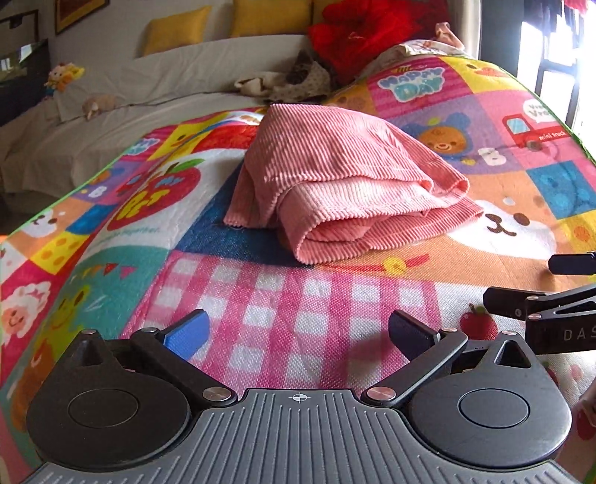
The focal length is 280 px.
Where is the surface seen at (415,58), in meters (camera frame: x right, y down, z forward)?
(0.272, -0.434, 0.499)

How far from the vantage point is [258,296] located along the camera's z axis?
16.9 centimetres

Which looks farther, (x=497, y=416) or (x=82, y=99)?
(x=82, y=99)

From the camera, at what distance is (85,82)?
3.723 feet

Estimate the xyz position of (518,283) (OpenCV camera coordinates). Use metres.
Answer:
(0.177, 0.030, 0.173)

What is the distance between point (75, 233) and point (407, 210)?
19.93 inches

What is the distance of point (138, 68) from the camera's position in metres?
1.08

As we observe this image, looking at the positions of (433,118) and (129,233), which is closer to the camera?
(129,233)

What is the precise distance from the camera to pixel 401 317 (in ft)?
0.40

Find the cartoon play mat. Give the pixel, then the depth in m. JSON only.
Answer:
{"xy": [298, 298], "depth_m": 0.168}

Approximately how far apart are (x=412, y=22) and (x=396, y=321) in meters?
1.07

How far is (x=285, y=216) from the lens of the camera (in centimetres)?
18.7

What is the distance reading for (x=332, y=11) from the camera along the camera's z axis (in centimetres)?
81.4

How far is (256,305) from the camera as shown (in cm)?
16.4

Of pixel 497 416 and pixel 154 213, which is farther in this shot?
pixel 154 213

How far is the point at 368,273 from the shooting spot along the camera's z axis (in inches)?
7.23

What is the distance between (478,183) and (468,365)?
0.960ft

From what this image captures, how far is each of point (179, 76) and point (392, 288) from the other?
1.39 metres
